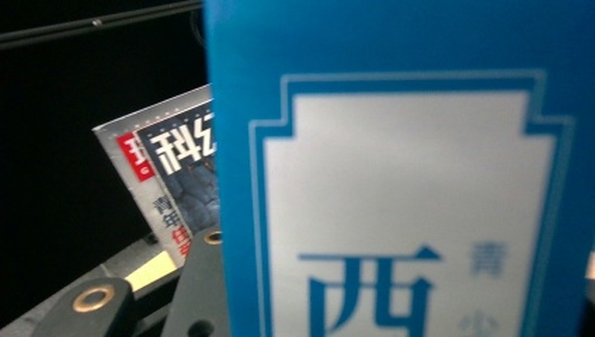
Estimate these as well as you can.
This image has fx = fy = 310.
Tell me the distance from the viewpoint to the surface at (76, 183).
1018 millimetres
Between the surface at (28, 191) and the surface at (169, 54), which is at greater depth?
The surface at (169, 54)
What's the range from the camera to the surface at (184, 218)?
329 millimetres
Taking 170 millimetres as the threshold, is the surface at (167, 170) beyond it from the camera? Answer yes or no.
Yes
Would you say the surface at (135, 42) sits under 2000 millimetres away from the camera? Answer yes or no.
Yes
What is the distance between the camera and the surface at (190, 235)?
336 millimetres
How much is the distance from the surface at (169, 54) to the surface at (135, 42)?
118 millimetres
